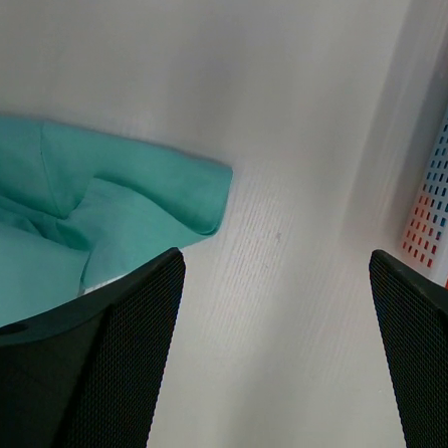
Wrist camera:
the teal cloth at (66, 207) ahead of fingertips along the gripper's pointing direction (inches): 3.9
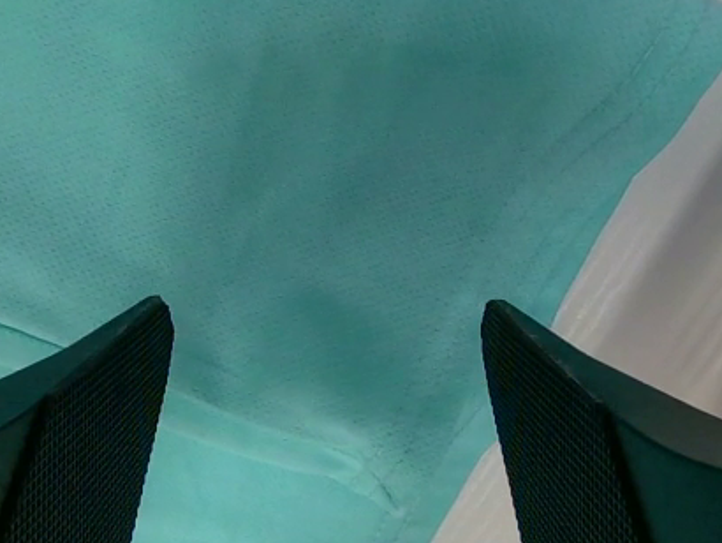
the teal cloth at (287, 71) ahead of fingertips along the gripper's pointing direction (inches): 1.8
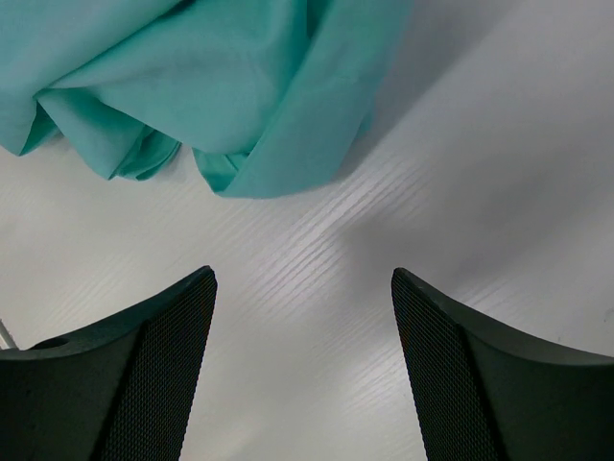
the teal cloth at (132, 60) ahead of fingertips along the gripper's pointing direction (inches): 3.6
